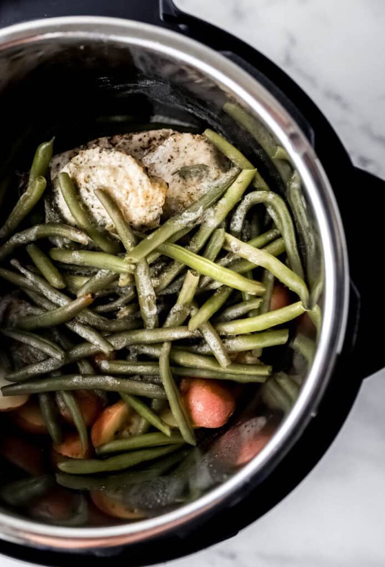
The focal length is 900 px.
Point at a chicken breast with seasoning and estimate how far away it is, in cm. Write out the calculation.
Location: (138, 174)
Opposite edges: (52, 188), (226, 161)
Size in pixels = √((226 − 52)² + (188 − 161)²) = 176 px
Real size ≈ 9.2 cm
Distance = focal length × real size ÷ size in pixels = 900 × 9.2 ÷ 176 = 47.0 cm
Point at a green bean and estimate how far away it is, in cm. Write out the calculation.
Location: (93, 349)
Opposite edges: (6, 376), (197, 333)
Size in pixels = √((197 − 6)² + (376 − 333)²) = 196 px
Real size ≈ 10.0 cm
Distance = focal length × real size ÷ size in pixels = 900 × 10.0 ÷ 196 = 45.9 cm
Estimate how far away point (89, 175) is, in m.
0.460
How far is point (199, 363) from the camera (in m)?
0.454
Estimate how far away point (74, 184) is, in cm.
46.4
